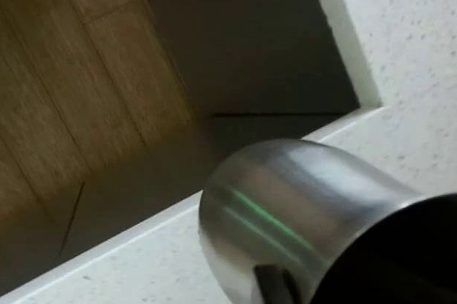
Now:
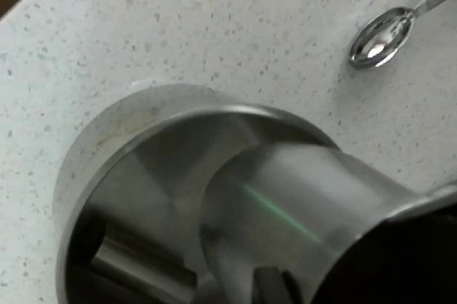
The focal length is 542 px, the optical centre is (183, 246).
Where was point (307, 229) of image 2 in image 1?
moved
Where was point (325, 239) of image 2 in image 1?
moved
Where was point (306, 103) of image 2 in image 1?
out of view
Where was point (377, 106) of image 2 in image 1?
out of view
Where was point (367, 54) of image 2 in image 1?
out of view
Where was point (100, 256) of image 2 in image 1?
out of view
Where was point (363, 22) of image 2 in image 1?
out of view
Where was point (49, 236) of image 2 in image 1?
out of view
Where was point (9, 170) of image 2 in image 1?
out of view
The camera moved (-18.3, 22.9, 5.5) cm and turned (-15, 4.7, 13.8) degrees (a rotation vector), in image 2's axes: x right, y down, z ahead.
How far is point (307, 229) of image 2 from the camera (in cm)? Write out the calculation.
Same point in image 1: it moved, so can't triangulate
Depth by eye ~ 16.7 cm
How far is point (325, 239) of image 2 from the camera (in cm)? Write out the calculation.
Same point in image 1: it moved, so can't triangulate
Depth by eye ~ 15.9 cm
